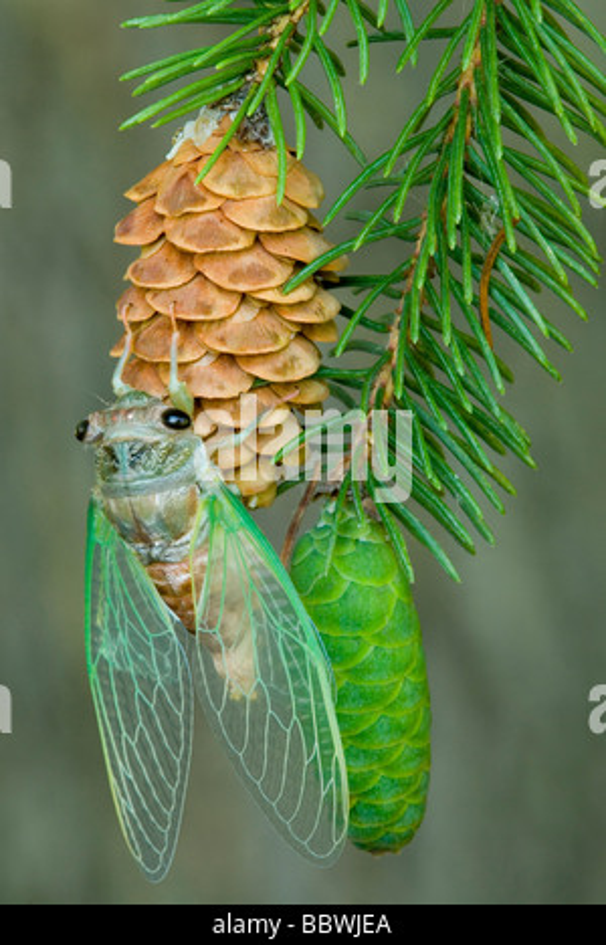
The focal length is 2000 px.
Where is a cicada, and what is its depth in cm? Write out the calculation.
Location: (198, 643)
Edges: (122, 392), (308, 857)
Size in pixels = √((308 - 122)² + (857 - 392)²) = 501 px
Actual size ≈ 5.5 cm
Distance = focal length · actual size / size in pixels = 2000 · 5.5 / 501 = 22.0 cm
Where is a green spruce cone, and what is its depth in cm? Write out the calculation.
Location: (372, 673)
Edges: (344, 507), (400, 847)
Size in pixels = √((400 - 344)² + (847 - 507)²) = 345 px
Actual size ≈ 3.6 cm
Distance = focal length · actual size / size in pixels = 2000 · 3.6 / 345 = 20.9 cm
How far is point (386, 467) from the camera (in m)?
0.204
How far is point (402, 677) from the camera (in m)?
0.210
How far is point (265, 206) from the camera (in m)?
0.203
